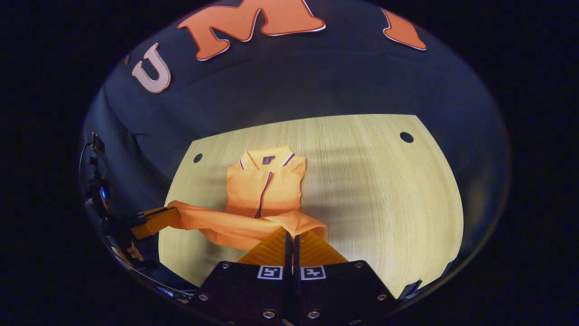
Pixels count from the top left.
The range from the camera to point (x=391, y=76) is 10.8 inches.
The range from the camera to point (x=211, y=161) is 20.9 inches.
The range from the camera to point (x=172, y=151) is 27.5 inches.
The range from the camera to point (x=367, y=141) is 16.3 inches.
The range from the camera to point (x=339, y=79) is 13.5 inches.
